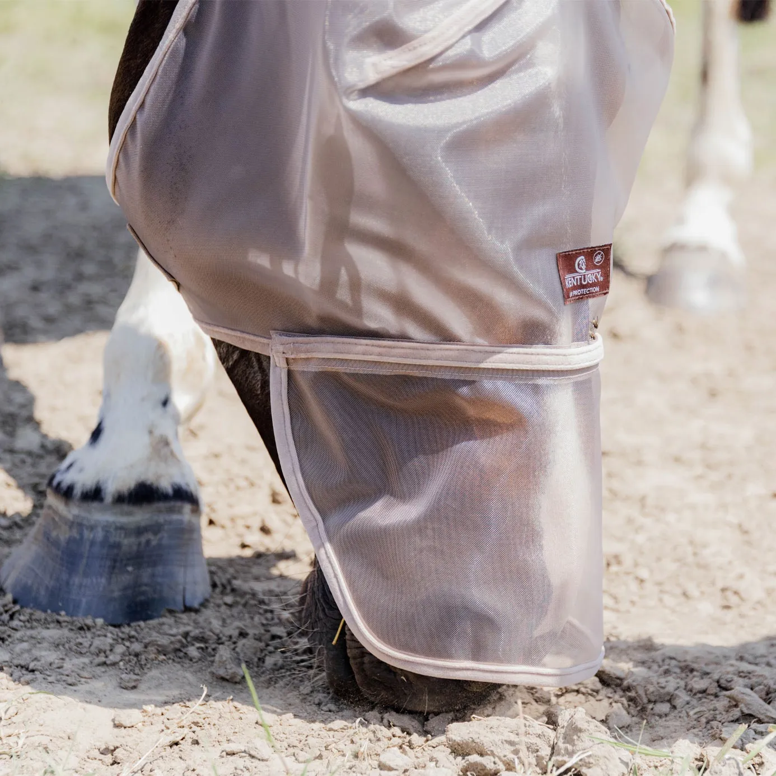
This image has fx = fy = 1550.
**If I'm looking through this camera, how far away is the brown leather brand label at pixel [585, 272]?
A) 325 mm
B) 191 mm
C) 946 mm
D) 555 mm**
C) 946 mm

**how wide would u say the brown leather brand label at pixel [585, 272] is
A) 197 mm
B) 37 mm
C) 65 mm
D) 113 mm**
B) 37 mm

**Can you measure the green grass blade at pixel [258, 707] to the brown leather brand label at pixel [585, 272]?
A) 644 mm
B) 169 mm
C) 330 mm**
C) 330 mm

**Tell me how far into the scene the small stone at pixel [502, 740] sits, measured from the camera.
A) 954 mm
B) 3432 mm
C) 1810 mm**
A) 954 mm

